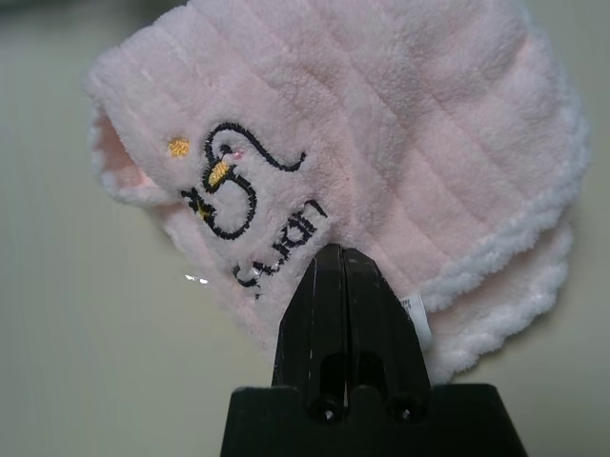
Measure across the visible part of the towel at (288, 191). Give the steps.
Actual span ~ 15.2 cm
Opposite edges: (108, 191), (577, 191)
Span in pixels = 577 - 108 = 469 px
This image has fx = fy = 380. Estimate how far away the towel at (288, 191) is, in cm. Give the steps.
Distance = focal length * actual span / span in pixels = 380 * 15.2 / 469 = 12.3 cm
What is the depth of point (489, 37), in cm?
11.0
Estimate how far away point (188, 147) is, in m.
0.121
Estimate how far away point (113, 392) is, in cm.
13.5
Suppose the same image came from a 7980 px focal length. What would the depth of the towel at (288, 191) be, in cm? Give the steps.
Distance = focal length * actual span / span in pixels = 7980 * 15.2 / 469 = 258.6 cm
